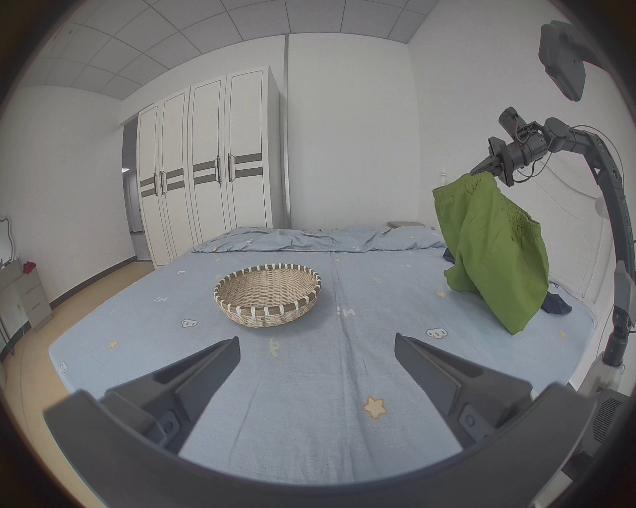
1. How much farther from the camera is pixel (328,207) than pixel (224,231)? Tell me briefly.
Around 0.45 m, I think.
2. How much farther from the camera is pixel (312,357) than pixel (251,385)? Tell me briefly.
Around 0.06 m, I think.
3. Calculate the distance from pixel (224,231) to pixel (283,133). Tell me briefly.
Somewhere around 1.19 m.
4. Report the point-to-point distance between pixel (419,123) and pixel (361,98). Tell me briefly.
About 0.73 m.
5. Determine whether pixel (419,123) is positioned at a distance of less than 3.3 m from the camera. Yes or no?
yes
6. What's the depth of pixel (283,133) in this frame? Tell me briefly.
Looks like 1.59 m.
7. Where along the depth axis is pixel (361,98), counting from the camera? Answer in a sentence.
Its depth is about 1.48 m.
